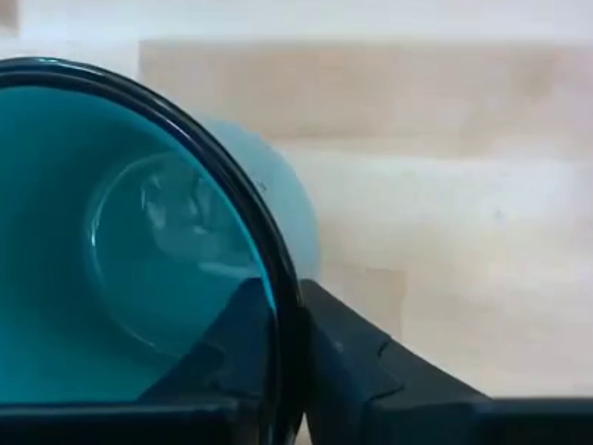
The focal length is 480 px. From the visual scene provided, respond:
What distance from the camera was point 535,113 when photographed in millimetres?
199

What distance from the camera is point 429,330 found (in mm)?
207

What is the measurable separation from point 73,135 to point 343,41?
12.0 centimetres

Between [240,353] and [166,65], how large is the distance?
0.541 ft

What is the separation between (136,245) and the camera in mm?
150

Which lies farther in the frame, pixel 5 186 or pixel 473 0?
pixel 473 0

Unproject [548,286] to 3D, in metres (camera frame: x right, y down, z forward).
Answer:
(0.102, 0.026, 0.205)

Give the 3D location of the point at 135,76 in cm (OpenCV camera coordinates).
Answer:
(-7.1, -6.4, 20.1)

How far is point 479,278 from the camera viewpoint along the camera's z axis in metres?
0.205

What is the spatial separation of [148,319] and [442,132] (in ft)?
0.450

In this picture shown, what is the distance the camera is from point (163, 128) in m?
0.088

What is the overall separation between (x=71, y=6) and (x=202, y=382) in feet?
0.661

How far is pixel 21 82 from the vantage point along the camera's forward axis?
94mm

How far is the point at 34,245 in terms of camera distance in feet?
0.443

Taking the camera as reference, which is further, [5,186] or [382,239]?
[382,239]

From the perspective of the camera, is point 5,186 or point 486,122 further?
point 486,122

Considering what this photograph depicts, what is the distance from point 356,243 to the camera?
0.206m

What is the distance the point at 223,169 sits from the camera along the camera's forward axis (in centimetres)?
8.8

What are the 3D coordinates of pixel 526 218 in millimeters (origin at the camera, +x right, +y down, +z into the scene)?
(93, -2, 203)

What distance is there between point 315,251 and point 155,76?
0.103 meters
